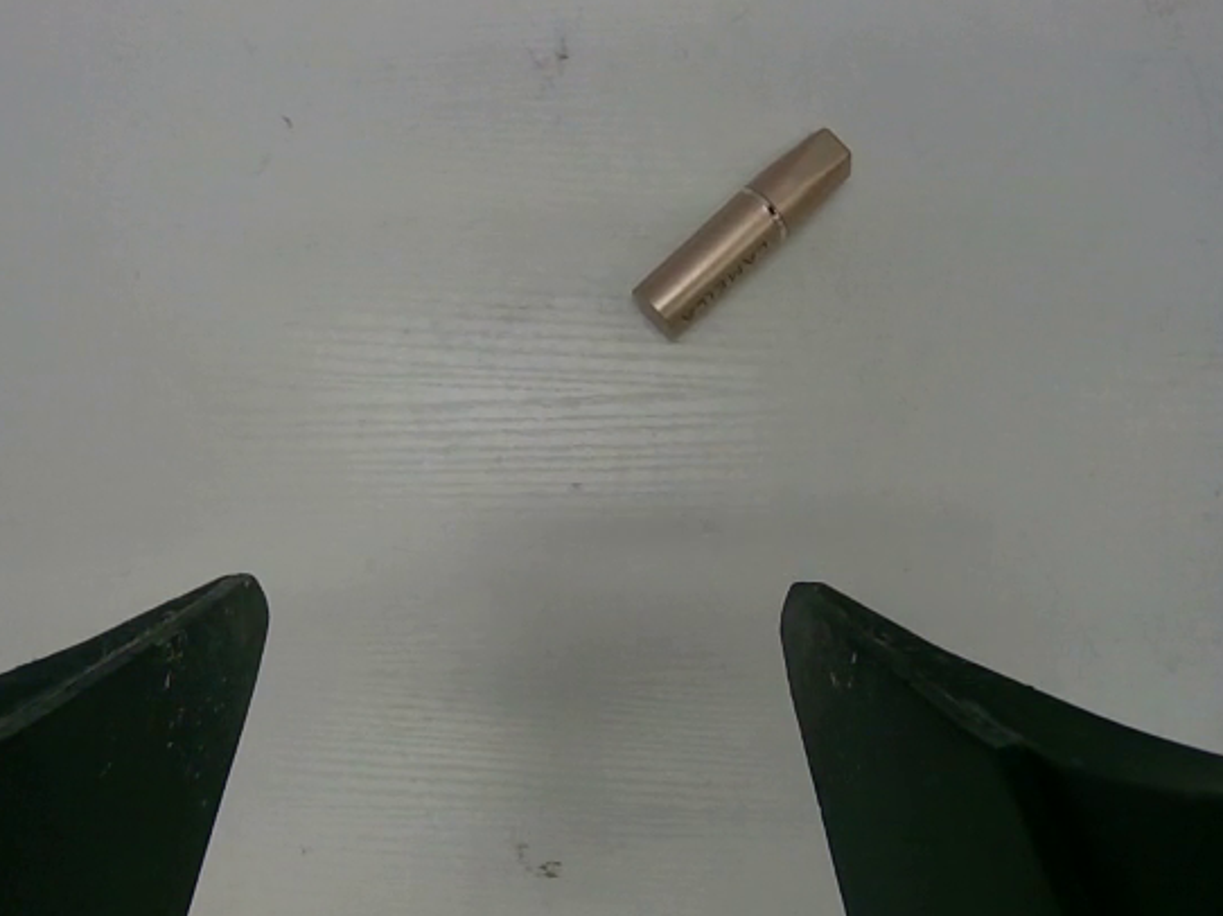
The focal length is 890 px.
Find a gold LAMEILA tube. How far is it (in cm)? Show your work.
Pixel: (786, 190)
Opposite edges: (648, 317), (843, 142)
Apparent size = √((843 - 648)² + (317 - 142)²) = 262 px
True size ≈ 8.2 cm
Distance = focal length · true size / apparent size = 890 · 8.2 / 262 = 27.9 cm
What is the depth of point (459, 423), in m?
0.297
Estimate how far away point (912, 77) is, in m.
0.289
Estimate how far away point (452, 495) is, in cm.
29.8
